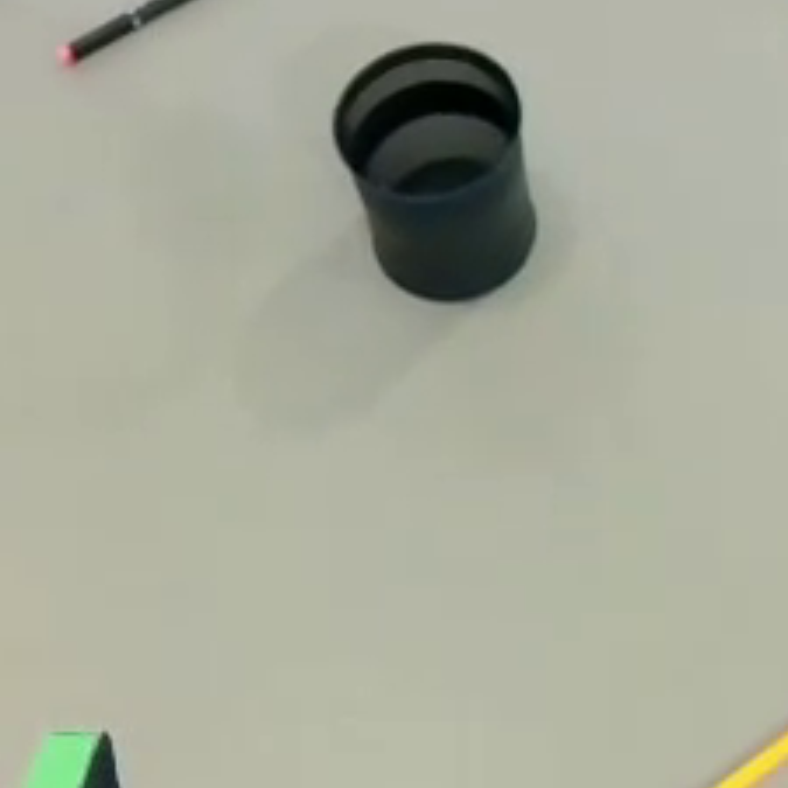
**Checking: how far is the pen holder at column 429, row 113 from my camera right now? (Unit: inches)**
22.8 inches.

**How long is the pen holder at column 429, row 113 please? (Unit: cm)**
12.0 centimetres.

